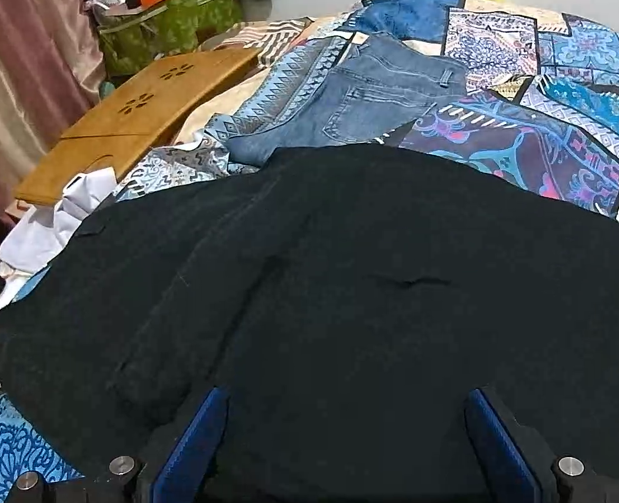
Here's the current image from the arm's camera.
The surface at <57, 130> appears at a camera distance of 125.2 cm.
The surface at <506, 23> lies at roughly 50.5 cm from the camera.
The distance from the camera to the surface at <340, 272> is 15.7 cm.
